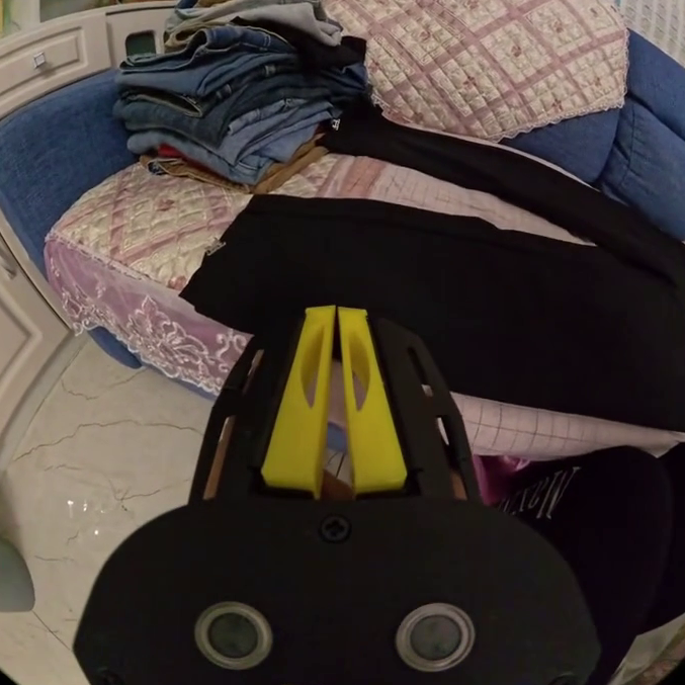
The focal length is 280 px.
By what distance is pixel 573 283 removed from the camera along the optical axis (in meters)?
0.73

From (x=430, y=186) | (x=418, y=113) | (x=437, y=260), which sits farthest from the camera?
(x=418, y=113)

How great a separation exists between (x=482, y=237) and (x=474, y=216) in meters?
0.18

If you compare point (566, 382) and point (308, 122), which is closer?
point (566, 382)

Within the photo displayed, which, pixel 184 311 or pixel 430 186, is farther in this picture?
pixel 430 186

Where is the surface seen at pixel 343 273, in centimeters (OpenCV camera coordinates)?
(0.3, -17.7, 72.0)

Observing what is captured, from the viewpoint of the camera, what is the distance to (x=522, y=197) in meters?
1.02

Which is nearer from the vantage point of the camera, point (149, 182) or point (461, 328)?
point (461, 328)

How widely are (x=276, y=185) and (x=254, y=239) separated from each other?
43.1 centimetres

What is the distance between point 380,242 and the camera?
2.564ft

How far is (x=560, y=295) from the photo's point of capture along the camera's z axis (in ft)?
2.32

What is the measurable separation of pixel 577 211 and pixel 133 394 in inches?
132.92

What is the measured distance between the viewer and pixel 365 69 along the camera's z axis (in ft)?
3.75

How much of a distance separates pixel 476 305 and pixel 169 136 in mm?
1343

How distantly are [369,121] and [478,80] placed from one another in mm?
749

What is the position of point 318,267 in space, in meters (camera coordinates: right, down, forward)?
(-0.064, -0.196, 0.728)

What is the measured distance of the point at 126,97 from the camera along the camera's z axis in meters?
0.76

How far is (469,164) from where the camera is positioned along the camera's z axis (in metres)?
1.14

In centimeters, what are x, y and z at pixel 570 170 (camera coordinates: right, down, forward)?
(159.3, -114.0, 135.5)

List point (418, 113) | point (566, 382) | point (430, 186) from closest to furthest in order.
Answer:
point (566, 382) → point (430, 186) → point (418, 113)

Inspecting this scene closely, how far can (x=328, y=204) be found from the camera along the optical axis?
0.86 metres

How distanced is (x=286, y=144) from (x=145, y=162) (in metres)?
0.86

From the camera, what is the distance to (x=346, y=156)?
1165mm
